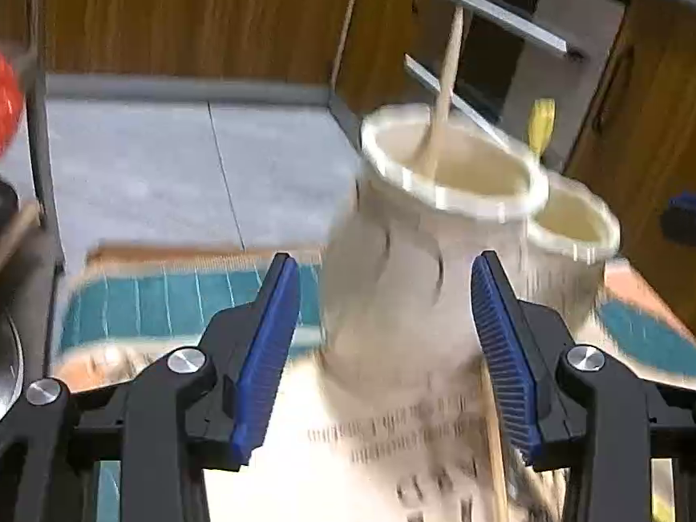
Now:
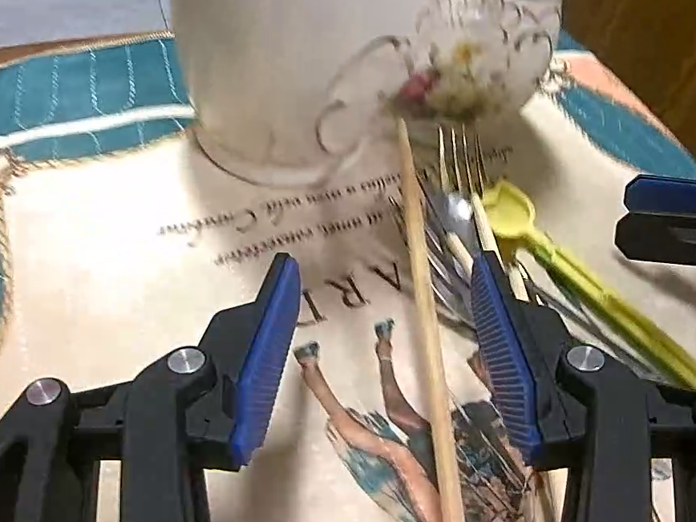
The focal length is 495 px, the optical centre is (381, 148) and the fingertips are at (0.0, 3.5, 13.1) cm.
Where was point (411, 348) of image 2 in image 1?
[484, 514]
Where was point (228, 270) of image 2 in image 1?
[357, 465]
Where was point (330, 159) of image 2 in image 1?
[431, 387]
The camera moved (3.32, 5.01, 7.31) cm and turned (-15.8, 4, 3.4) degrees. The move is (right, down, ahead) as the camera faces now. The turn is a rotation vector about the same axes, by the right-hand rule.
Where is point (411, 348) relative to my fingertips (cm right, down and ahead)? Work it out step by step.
In image 1: (484, 514)
Lens distortion: too large to triangulate
Depth ≈ 15.3 cm
Right of the camera ≈ 1.0 cm
Down from the camera ≈ 6.6 cm
From the fingertips = (right, down, depth) − fingertips = (1.0, 6.6, 15.3) − (0.0, 3.5, 13.1) = (1.0, 3.1, 2.2) cm
Between the fingers? no
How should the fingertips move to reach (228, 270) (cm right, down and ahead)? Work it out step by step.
In image 1: (357, 465)
Lens distortion: too large to triangulate
Depth ≈ 15.8 cm
Right of the camera ≈ -5.2 cm
Down from the camera ≈ 4.1 cm
From the fingertips = (right, down, depth) − fingertips = (-5.2, 4.1, 15.8) − (0.0, 3.5, 13.1) = (-5.2, 0.6, 2.7) cm
Between the fingers? no
